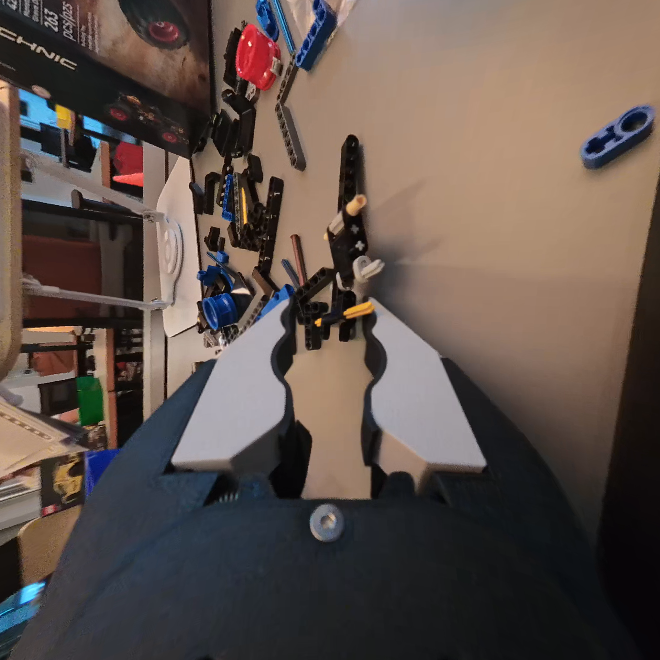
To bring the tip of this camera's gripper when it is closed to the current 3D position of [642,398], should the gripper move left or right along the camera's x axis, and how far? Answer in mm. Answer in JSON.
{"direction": "right", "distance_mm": 86}

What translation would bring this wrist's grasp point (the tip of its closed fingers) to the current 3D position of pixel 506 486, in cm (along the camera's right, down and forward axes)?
(3.7, 4.8, -9.3)

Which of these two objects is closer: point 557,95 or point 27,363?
point 557,95

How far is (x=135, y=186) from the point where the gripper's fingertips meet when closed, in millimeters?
2046

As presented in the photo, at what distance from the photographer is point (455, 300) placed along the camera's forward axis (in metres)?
0.120

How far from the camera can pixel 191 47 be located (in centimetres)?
27.1

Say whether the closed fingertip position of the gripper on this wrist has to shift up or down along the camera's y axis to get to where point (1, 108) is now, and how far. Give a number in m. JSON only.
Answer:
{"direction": "up", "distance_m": 0.197}

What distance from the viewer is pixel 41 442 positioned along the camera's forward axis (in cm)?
25.2

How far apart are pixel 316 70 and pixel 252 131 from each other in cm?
8.0

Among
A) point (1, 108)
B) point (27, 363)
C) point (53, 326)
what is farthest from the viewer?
point (27, 363)

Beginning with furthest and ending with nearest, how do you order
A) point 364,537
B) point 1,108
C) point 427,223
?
point 1,108, point 427,223, point 364,537

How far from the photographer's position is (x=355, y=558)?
4.5 cm

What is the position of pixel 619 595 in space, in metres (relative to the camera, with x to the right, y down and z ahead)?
(0.082, 0.076, 0.079)

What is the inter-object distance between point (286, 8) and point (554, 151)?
0.748ft

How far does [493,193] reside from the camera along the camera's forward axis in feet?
0.356

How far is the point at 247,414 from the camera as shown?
0.074 m

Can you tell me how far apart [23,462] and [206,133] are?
0.381 m

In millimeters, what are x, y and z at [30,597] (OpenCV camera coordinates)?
(-3546, 3164, 3273)

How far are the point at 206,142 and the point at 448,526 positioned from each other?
392 millimetres

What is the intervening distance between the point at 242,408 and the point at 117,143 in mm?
4993

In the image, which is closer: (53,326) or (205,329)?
(205,329)

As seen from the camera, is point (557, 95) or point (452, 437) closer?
point (452, 437)

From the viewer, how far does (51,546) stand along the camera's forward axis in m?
1.434

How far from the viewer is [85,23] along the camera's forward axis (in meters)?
0.216

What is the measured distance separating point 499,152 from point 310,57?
0.147 metres

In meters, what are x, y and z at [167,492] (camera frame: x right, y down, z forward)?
(-0.034, 0.034, 0.057)

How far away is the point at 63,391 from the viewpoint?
116.61 inches
